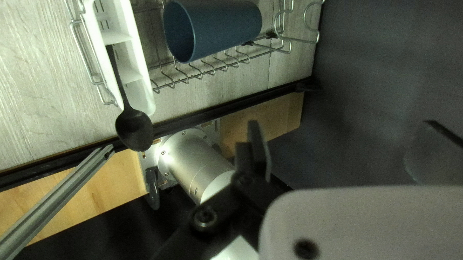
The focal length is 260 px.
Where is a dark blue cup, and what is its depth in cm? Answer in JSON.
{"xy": [213, 27], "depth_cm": 37.5}
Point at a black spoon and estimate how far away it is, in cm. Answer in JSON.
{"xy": [132, 126], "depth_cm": 30.1}
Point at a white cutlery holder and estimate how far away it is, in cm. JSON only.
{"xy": [123, 54], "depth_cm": 34.7}
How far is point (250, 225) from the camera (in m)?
0.114
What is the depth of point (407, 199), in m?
0.080
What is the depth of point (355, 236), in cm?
7.0
